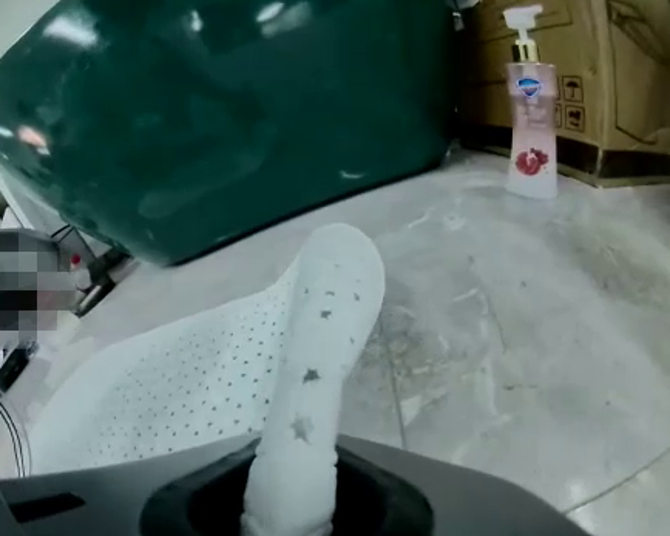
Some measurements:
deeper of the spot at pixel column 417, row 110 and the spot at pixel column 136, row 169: spot at pixel column 417, row 110
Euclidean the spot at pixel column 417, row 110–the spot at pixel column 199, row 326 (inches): 19
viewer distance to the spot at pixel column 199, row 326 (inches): 9
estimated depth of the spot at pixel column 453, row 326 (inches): 6
